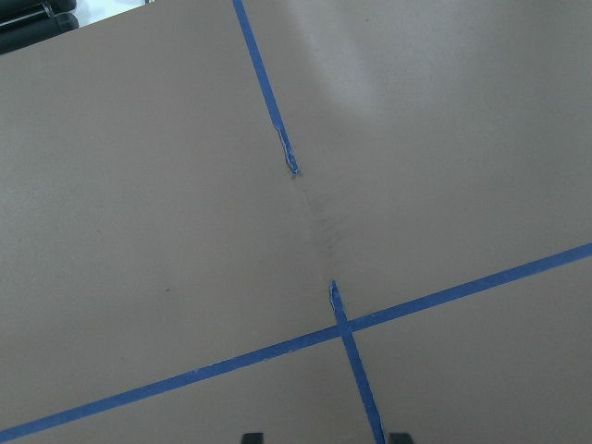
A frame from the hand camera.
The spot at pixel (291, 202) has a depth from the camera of 405 mm.
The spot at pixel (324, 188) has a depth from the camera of 405 mm.
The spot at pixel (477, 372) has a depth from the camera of 348 mm.
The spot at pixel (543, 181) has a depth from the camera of 381 mm.
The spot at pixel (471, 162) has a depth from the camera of 393 mm.
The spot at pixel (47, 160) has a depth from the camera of 451 mm.
